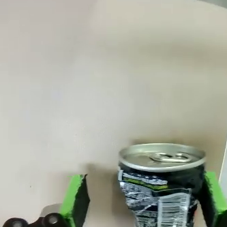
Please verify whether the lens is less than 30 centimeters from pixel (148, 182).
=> yes
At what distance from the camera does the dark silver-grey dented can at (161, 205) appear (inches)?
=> 4.8 inches from the camera.
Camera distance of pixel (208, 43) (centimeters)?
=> It's about 15.8 centimeters away.
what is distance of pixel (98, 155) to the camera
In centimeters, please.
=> It's 16.9 centimeters away.
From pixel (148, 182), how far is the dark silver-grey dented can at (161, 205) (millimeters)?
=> Roughly 15 millimeters in a straight line.
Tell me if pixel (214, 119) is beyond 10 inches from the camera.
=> no
